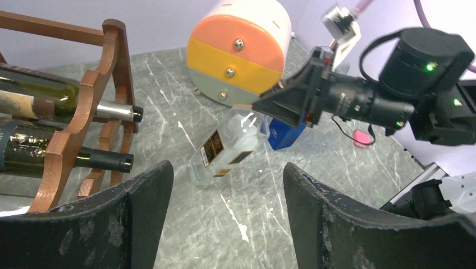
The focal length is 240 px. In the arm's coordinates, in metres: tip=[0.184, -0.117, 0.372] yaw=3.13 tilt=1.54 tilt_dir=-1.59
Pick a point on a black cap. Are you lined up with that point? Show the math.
Black cap: pixel (137, 110)
Going straight down, the gripper lands at: (181, 264)
Error right in the image: about -0.117 m
Error up in the image: about 0.208 m
Image right, in the arm's axes = (cos(yaw), sin(yaw)) = (cos(3.13), sin(3.13)) = (-1.000, 0.012)
Image up, in the arm's axes = (-sin(yaw), cos(yaw)) = (-0.012, -1.000)
Move = error right * image right + error up * image up = -0.117 * (-1.000, 0.012) + 0.208 * (-0.012, -1.000) = (0.115, -0.209) m
Target = tip + move = (0.184, -0.117) + (0.115, -0.209) = (0.299, -0.326) m
Distance to move = sqrt(0.115^2 + (-0.209)^2) = 0.239 m
Lined up (within 0.02 m)? 0.239 >= 0.02, so no
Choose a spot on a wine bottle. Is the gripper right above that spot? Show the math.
Wine bottle: pixel (39, 93)
Going straight down, the gripper lands at: (181, 264)
Error right in the image: about -0.250 m
Error up in the image: about 0.183 m
Image right, in the arm's axes = (cos(yaw), sin(yaw)) = (cos(3.13), sin(3.13)) = (-1.000, 0.012)
Image up, in the arm's axes = (-sin(yaw), cos(yaw)) = (-0.012, -1.000)
Move = error right * image right + error up * image up = -0.250 * (-1.000, 0.012) + 0.183 * (-0.012, -1.000) = (0.248, -0.186) m
Target = tip + move = (0.184, -0.117) + (0.248, -0.186) = (0.432, -0.303) m
Distance to move = sqrt(0.248^2 + (-0.186)^2) = 0.310 m
Lined up (within 0.02 m)? 0.310 >= 0.02, so no
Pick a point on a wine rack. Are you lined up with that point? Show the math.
Wine rack: pixel (109, 38)
Going straight down, the gripper lands at: (181, 264)
Error right in the image: about -0.159 m
Error up in the image: about 0.239 m
Image right, in the arm's axes = (cos(yaw), sin(yaw)) = (cos(3.13), sin(3.13)) = (-1.000, 0.012)
Image up, in the arm's axes = (-sin(yaw), cos(yaw)) = (-0.012, -1.000)
Move = error right * image right + error up * image up = -0.159 * (-1.000, 0.012) + 0.239 * (-0.012, -1.000) = (0.156, -0.241) m
Target = tip + move = (0.184, -0.117) + (0.156, -0.241) = (0.340, -0.358) m
Distance to move = sqrt(0.156^2 + (-0.241)^2) = 0.287 m
Lined up (within 0.02 m)? 0.287 >= 0.02, so no
